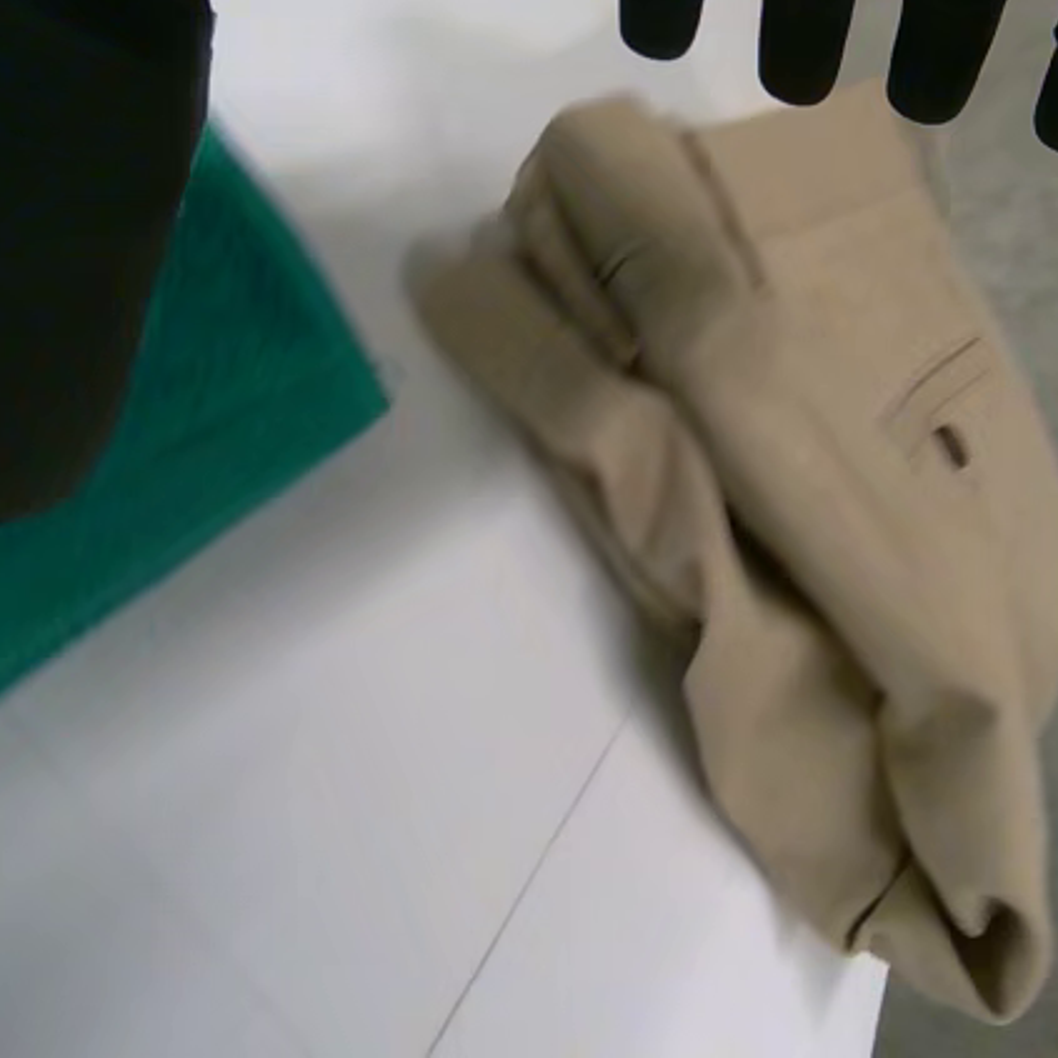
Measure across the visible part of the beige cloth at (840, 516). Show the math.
Real size ≈ 19.3 cm
Endpoints: (592, 105), (1044, 852)
Size in the image = √((1044 − 592)² + (852 − 105)²) = 873 px
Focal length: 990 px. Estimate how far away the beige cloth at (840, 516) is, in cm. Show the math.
Distance from the camera = focal length × real size / size in the image = 990 × 19.3 / 873 = 21.9 cm
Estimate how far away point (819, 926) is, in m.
0.235
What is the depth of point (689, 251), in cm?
22.6
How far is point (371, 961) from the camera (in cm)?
16.6
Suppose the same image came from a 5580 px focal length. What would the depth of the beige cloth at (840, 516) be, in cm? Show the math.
Distance from the camera = focal length × real size / size in the image = 5580 × 19.3 / 873 = 123.4 cm
